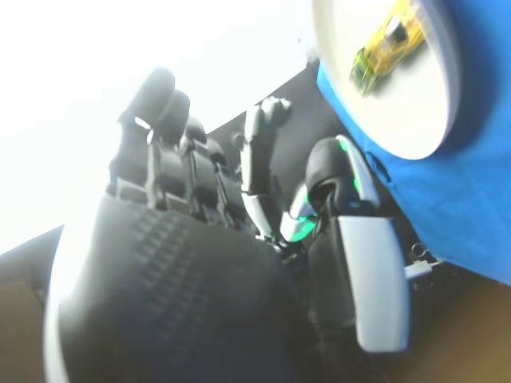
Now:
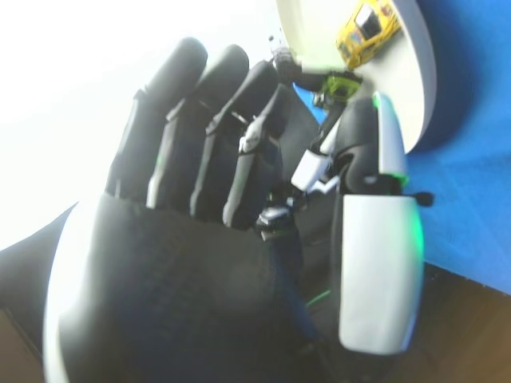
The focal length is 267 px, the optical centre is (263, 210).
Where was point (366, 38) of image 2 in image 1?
[394, 48]
